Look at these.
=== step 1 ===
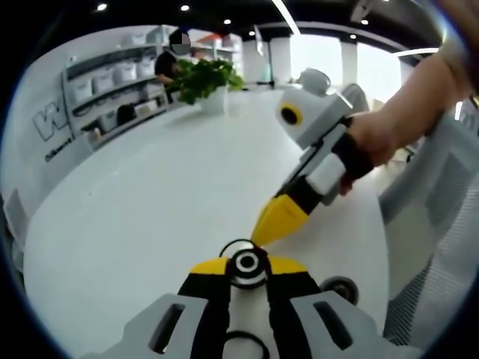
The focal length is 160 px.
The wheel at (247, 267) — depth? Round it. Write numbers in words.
five inches
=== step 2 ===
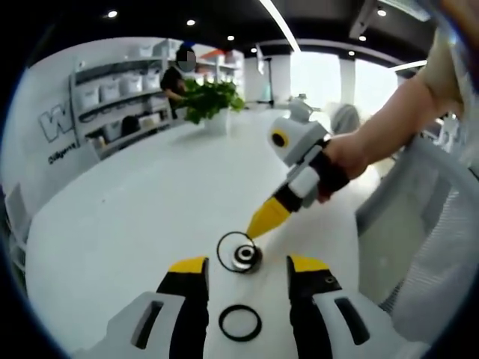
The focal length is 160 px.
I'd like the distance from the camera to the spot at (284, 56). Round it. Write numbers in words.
one hundred forty-nine inches
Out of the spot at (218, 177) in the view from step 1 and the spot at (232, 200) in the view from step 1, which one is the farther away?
the spot at (218, 177) in the view from step 1
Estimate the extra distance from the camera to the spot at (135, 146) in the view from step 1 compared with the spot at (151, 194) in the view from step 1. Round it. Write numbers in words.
nine inches
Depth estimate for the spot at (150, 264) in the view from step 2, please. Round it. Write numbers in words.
seven inches
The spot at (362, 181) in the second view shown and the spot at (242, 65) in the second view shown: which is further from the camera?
the spot at (242, 65) in the second view shown
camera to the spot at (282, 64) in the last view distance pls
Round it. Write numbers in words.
one hundred fifty-six inches
